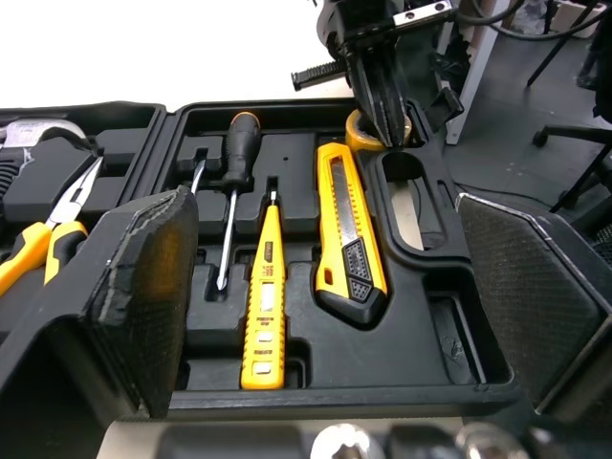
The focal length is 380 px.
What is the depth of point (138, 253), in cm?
6.2
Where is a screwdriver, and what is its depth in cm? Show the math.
Location: (264, 334)
Opposite edges: (249, 289), (283, 290)
Apparent span = √((283 - 249)² + (290 - 289)²) = 34 px
Physical span ≈ 1.7 cm
Depth = focal length × physical span / apparent span = 380 × 1.7 / 34 = 19.0 cm
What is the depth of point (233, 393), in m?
0.163
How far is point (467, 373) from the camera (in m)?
0.178
